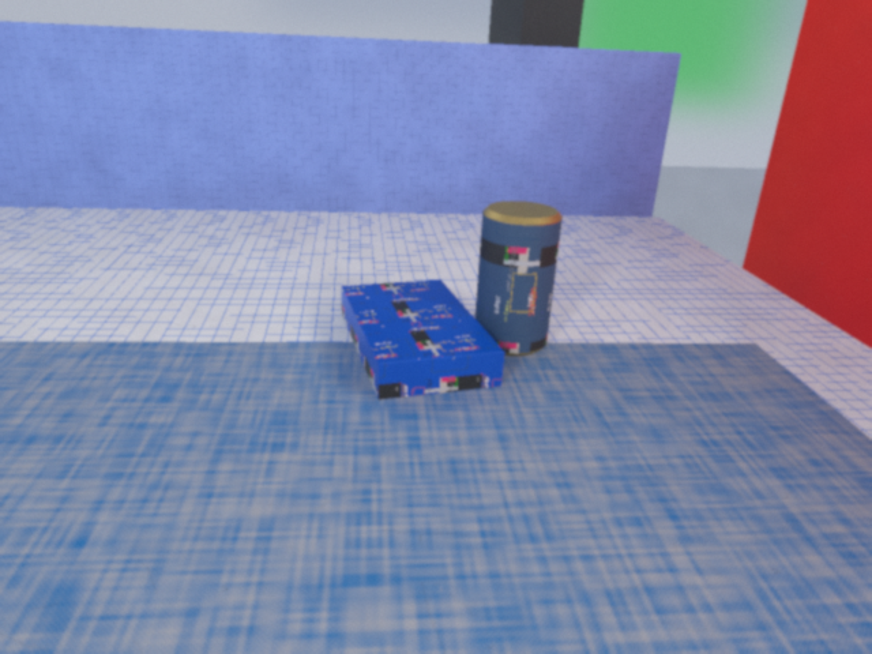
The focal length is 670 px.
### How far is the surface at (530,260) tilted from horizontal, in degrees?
90

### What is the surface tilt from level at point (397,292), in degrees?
0

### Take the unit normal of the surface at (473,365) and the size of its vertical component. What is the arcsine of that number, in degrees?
0

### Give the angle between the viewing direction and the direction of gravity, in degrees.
66

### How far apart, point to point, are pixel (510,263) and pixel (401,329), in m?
0.10

